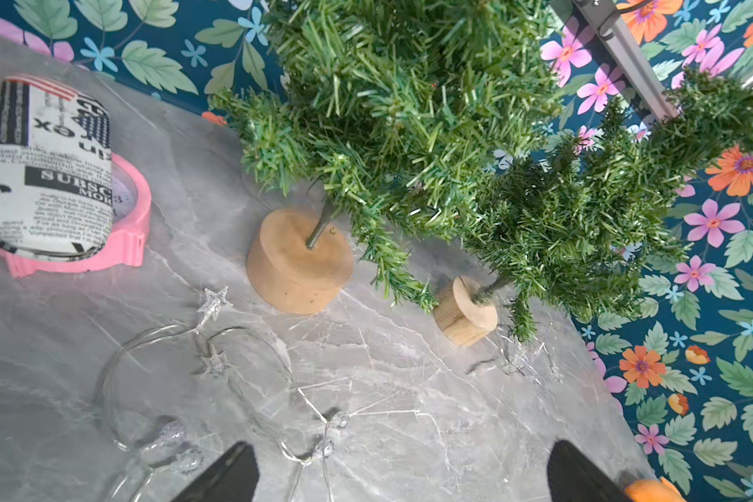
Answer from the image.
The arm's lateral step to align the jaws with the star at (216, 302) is 18.7 cm left.
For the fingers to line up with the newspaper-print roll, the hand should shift 24.3 cm left.
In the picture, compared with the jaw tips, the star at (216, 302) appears higher.
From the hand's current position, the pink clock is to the left.
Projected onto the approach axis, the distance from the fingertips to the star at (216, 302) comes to 20.4 cm.
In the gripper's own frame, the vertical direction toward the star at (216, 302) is down.
